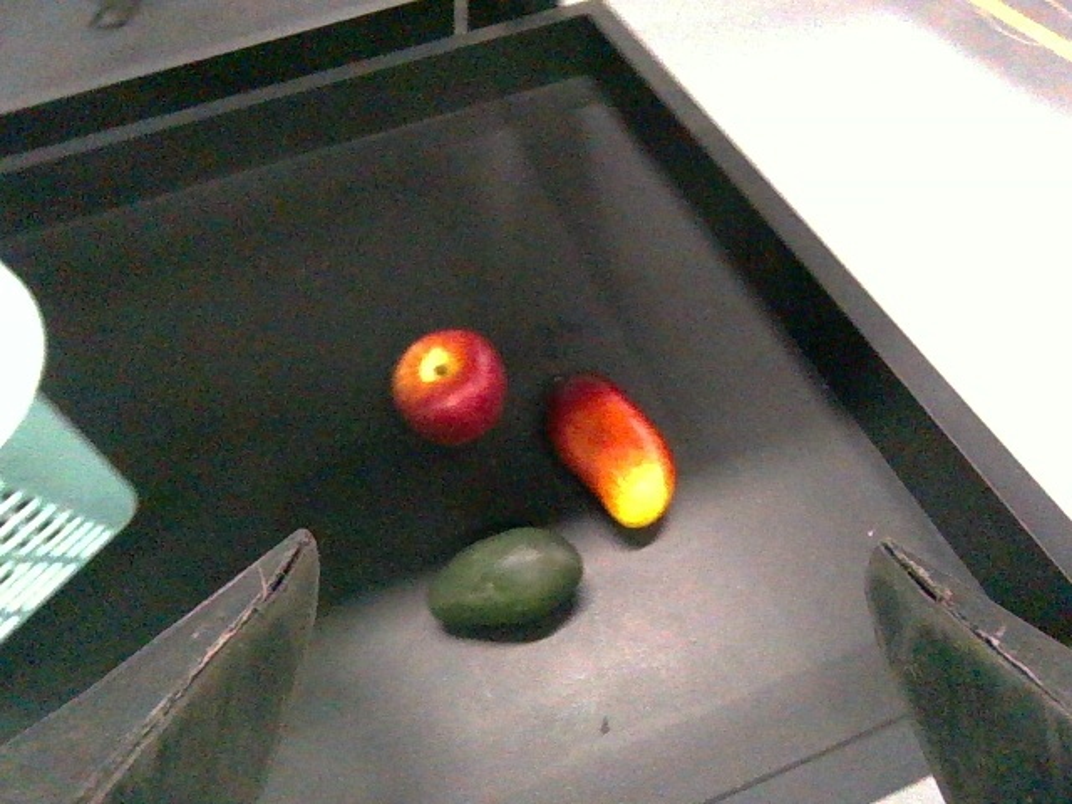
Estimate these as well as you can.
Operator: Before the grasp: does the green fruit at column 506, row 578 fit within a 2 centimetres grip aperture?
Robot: no
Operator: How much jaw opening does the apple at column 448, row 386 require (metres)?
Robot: 0.079 metres
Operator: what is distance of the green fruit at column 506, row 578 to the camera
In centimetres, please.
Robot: 38.0 centimetres
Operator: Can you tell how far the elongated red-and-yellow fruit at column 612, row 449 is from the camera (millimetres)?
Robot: 434 millimetres
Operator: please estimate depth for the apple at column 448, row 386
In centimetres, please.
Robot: 44.9 centimetres
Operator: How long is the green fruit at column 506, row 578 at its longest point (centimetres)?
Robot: 8.9 centimetres
